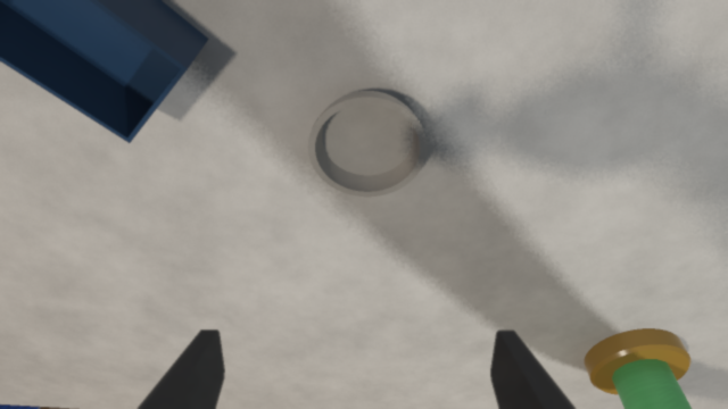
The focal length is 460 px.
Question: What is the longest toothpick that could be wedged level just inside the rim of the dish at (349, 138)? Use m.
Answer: 0.06 m

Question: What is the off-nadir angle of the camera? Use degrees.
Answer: 41 deg

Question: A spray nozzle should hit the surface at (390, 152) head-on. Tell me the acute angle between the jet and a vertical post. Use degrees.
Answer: 0 deg

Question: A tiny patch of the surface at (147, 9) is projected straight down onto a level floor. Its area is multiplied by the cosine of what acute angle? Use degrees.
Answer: 90 deg

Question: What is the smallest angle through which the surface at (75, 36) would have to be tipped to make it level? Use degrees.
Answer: 0 deg

